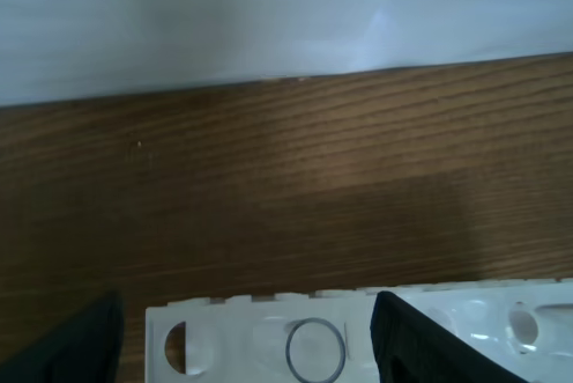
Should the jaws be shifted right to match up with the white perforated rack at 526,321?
Yes
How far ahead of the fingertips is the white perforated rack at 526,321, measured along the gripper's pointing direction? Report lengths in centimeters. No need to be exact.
~3 cm
